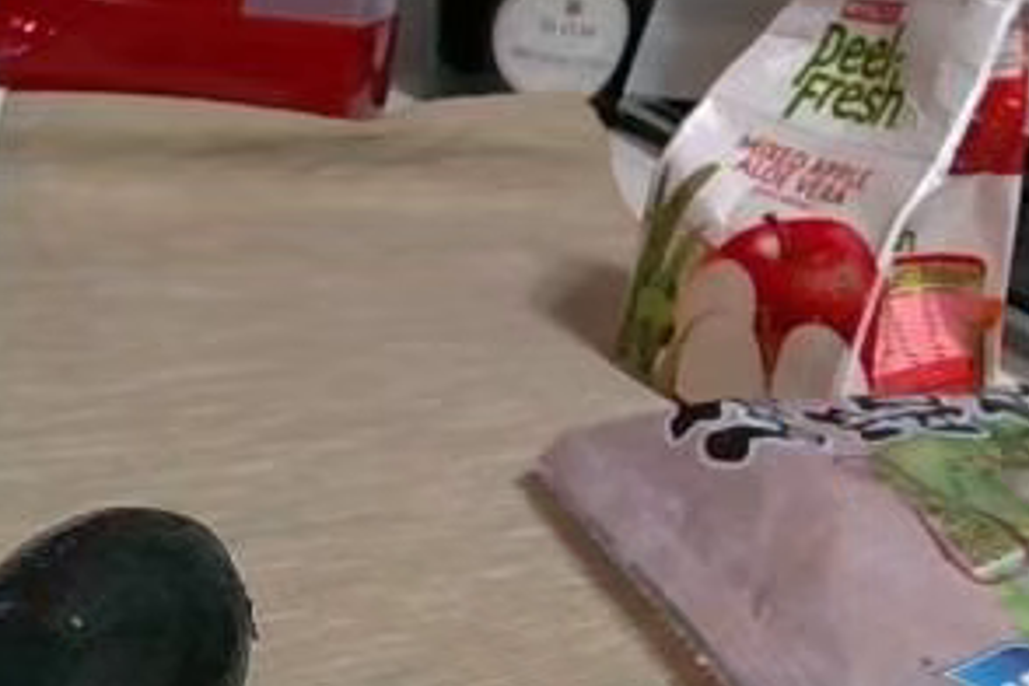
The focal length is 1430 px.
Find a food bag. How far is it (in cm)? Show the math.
Position in the image: (838, 194)
Opposite edges: (673, 143), (1018, 181)
Size in the image = √((1018 - 673)² + (181 - 143)²) = 347 px
Physical size ≈ 7.6 cm
Distance = focal length · physical size / size in the image = 1430 · 7.6 / 347 = 31.3 cm
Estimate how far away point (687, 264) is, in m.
0.320
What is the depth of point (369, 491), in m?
0.252
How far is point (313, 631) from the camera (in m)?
0.208
